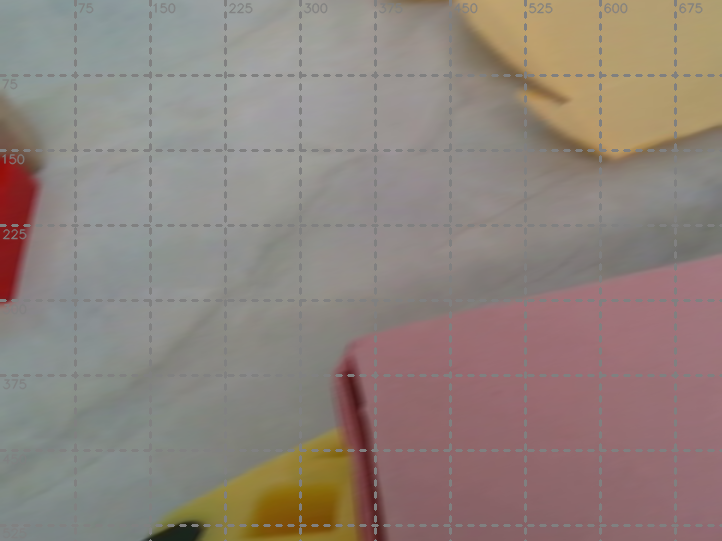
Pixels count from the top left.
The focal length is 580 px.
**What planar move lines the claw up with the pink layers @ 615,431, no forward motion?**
0.018 m to the right and 0.034 m up, roughly.

